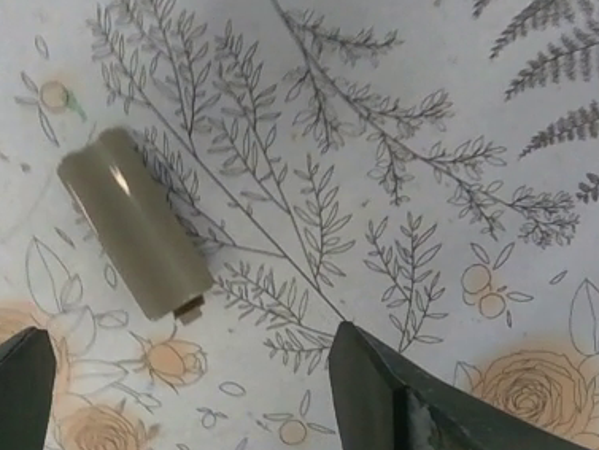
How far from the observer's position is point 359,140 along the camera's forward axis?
8.29 inches

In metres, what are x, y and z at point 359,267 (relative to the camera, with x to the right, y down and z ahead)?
(0.018, 0.014, 0.219)

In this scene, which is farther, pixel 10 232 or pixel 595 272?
pixel 595 272

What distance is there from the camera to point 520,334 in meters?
0.231

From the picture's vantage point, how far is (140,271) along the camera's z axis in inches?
7.96

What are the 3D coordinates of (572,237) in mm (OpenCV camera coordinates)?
(82, 4, 225)

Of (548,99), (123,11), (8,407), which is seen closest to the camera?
(8,407)

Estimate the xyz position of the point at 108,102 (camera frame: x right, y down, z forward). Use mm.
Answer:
(-57, -36, 199)

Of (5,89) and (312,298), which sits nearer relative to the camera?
(5,89)

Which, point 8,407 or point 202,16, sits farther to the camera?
point 202,16

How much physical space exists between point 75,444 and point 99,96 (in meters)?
0.116

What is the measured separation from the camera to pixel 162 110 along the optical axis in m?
0.202

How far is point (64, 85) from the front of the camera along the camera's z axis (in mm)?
197

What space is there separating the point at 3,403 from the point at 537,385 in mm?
182

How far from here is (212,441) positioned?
8.95 inches

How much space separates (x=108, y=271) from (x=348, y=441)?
4.19 inches

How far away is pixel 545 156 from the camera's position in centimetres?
21.8

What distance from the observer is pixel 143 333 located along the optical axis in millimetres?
216

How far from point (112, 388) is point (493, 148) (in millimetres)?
141

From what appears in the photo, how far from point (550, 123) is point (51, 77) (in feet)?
0.484

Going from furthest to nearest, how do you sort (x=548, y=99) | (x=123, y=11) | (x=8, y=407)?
(x=548, y=99) → (x=123, y=11) → (x=8, y=407)

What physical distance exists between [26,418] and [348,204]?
123 mm

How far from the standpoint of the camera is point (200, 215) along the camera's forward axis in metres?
0.210
